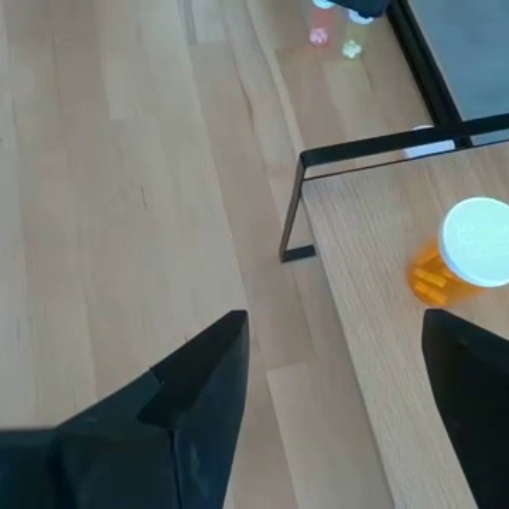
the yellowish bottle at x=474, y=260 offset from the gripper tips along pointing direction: 4 in
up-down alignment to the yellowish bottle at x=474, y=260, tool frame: 1 in down
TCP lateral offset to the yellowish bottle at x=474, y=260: 3 in to the right
